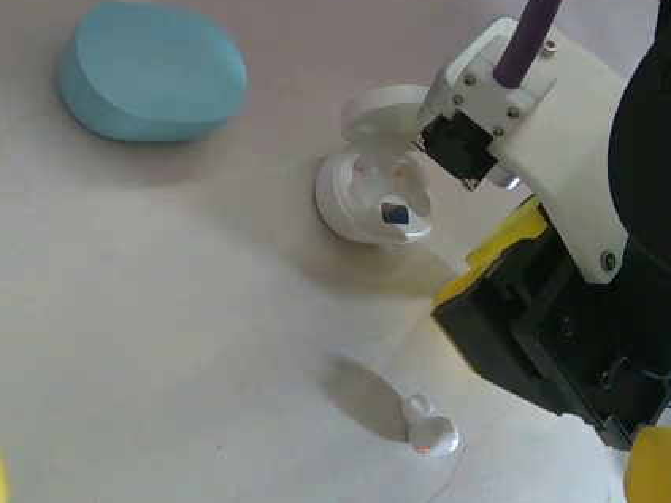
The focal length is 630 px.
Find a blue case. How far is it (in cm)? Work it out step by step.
Position in the image: (151, 72)
Edge pixels: (56, 72), (246, 72)
Span in pixels = 246 - 56 = 190 px
True span: about 6.1 cm
Depth = focal length * true span / span in pixels = 630 * 6.1 / 190 = 20.2 cm
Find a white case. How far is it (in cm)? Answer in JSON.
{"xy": [354, 186], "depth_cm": 24.3}
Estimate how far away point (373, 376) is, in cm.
24.6
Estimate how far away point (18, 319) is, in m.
0.170
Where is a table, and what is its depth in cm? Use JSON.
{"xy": [115, 326], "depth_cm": 18.6}
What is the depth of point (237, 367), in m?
0.209
